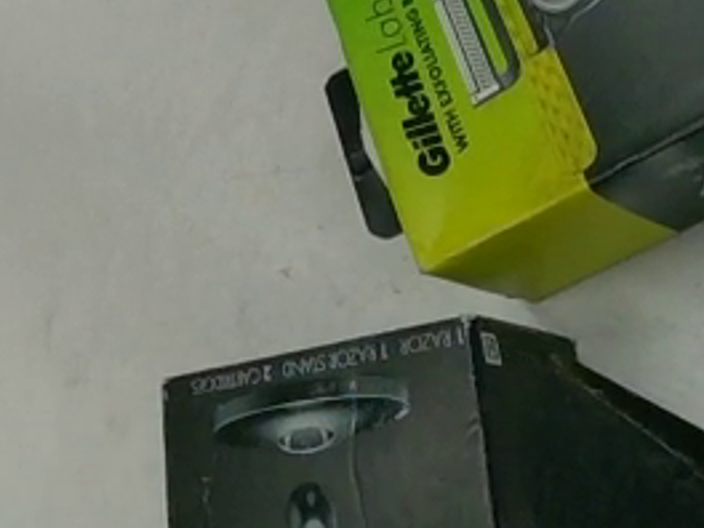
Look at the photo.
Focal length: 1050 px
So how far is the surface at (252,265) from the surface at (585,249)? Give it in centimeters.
That's roughly 12.5 cm.
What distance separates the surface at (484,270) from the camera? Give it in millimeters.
Maybe 252 mm.
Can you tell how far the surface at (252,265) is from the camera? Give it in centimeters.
I'd estimate 34.4 cm.
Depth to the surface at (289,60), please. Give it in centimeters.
Close to 34.8 cm.
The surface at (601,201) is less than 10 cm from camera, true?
No.
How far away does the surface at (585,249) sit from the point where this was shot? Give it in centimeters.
25.5 cm or so.
